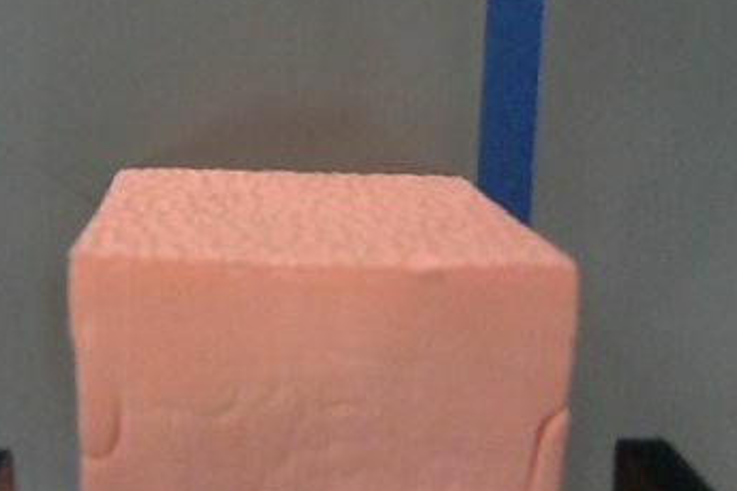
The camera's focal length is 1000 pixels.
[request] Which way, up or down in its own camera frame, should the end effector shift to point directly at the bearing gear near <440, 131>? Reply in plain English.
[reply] No bearing gear in view, so I can't say.
